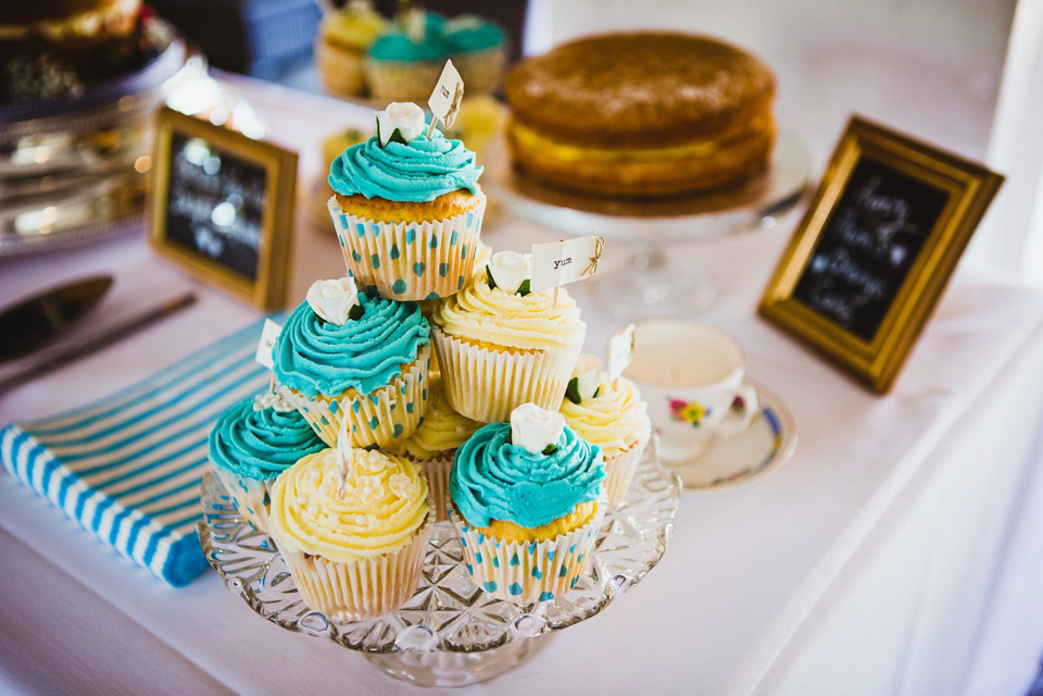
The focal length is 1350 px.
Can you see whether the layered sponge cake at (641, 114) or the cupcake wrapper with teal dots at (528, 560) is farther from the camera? I think the layered sponge cake.
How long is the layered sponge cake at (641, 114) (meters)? Probably 0.182 m.
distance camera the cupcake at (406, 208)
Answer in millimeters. About 660 mm from the camera.
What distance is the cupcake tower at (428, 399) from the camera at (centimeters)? Roughly 70.4 cm.
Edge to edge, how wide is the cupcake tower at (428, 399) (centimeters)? I'd estimate 20.2 cm.
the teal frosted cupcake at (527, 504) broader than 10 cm no
